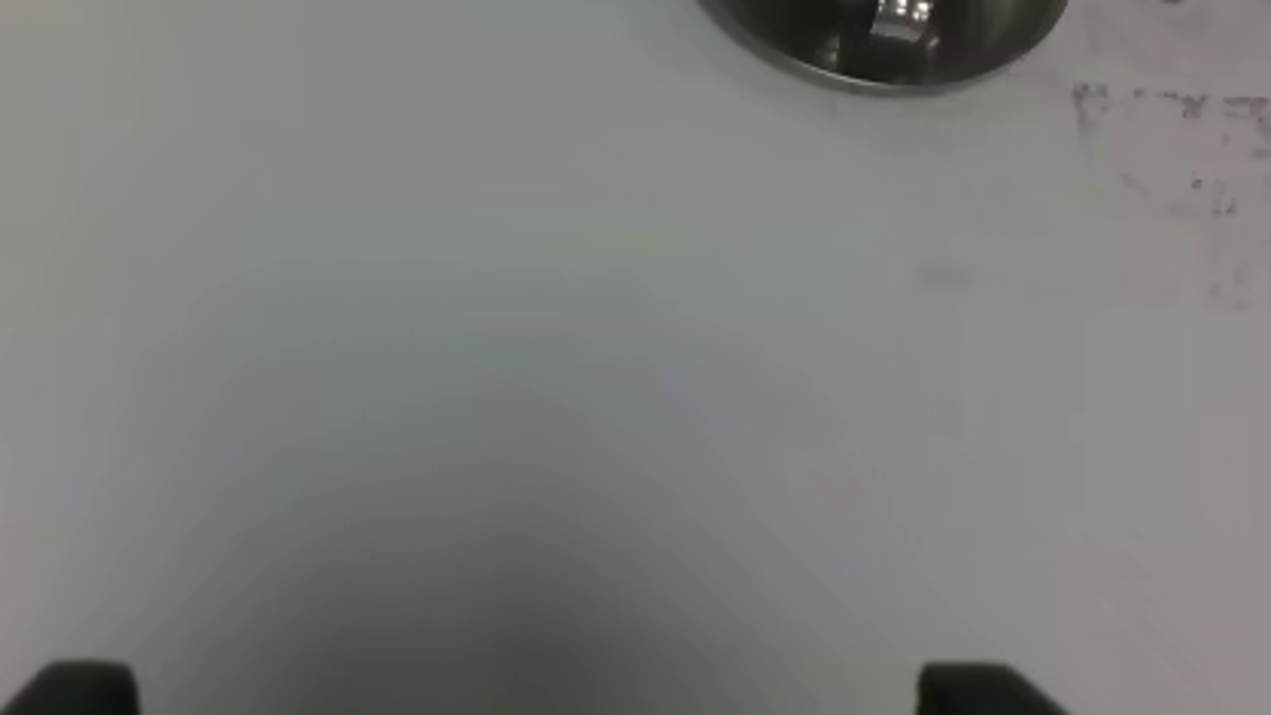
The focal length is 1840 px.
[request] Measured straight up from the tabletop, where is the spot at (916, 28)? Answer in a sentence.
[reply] It's 1.8 centimetres up.
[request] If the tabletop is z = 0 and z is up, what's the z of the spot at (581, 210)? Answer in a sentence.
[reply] It's 0.0 centimetres up.
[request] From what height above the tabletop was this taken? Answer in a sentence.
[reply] The camera is at 34.6 centimetres.
